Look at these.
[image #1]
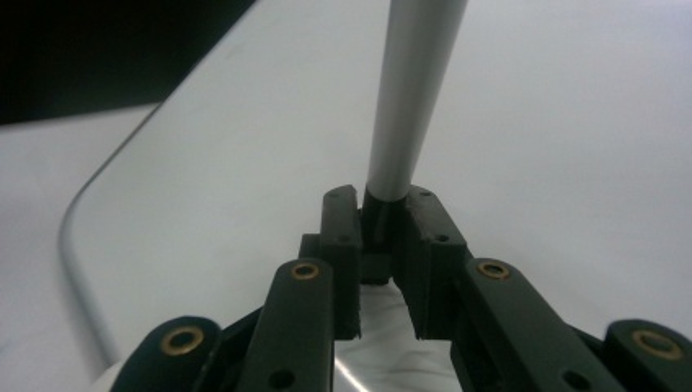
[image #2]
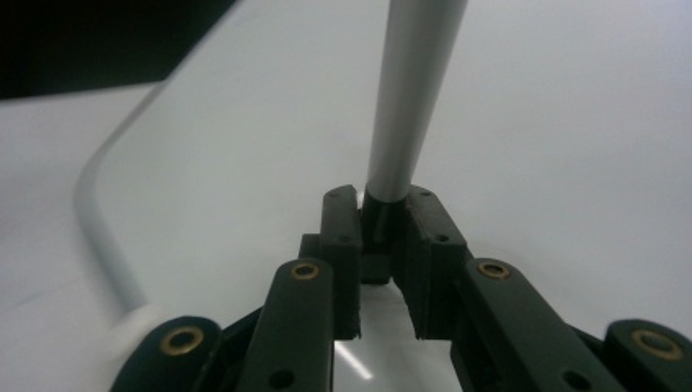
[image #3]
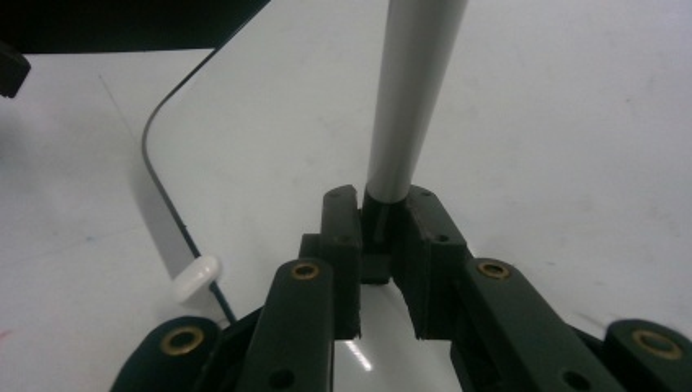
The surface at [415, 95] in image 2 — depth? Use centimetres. 6
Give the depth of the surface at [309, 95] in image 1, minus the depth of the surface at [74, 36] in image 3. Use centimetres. -17
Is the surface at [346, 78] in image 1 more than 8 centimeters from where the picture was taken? yes
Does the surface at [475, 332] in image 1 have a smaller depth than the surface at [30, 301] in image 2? yes
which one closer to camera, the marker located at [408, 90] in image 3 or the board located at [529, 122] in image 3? marker
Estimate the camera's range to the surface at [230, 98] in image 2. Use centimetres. 18
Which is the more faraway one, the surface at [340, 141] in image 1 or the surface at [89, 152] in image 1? surface at [89, 152] in image 1
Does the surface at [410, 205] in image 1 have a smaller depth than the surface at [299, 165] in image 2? yes
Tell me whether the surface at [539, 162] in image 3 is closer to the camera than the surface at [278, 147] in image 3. yes
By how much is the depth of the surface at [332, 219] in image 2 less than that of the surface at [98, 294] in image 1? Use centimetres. 7
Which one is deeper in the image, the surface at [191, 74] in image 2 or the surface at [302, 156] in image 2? surface at [191, 74] in image 2
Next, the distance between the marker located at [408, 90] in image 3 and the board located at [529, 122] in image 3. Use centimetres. 8
